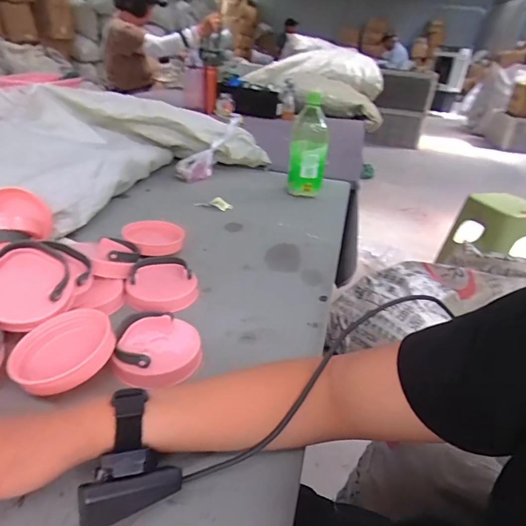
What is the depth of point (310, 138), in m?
0.885
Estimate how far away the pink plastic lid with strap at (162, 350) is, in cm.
44.6
